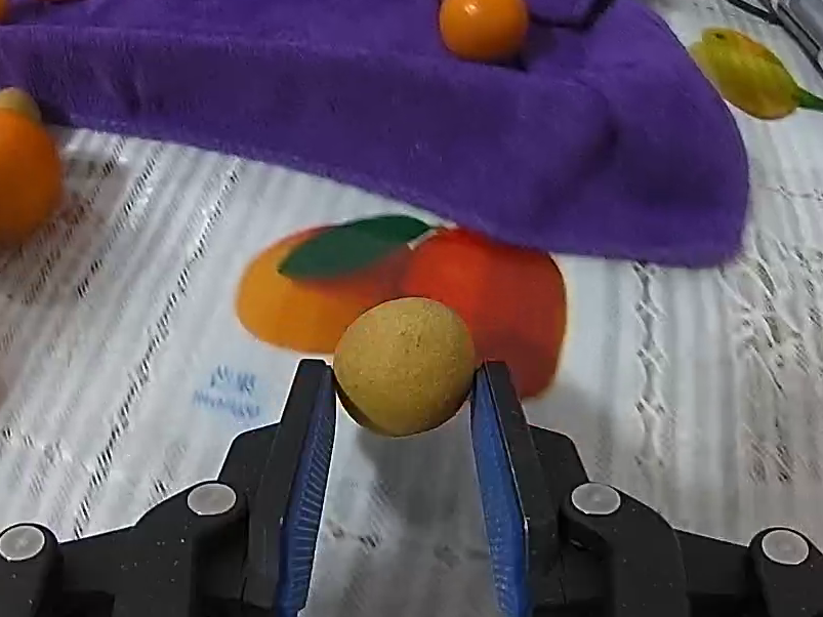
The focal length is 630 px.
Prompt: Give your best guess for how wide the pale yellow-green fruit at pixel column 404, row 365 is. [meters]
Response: 0.025

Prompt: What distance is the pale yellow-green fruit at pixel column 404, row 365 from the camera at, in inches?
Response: 4.2

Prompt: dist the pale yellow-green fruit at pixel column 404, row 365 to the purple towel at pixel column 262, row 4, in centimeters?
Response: 19.2

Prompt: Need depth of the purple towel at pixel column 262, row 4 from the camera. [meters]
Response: 0.248

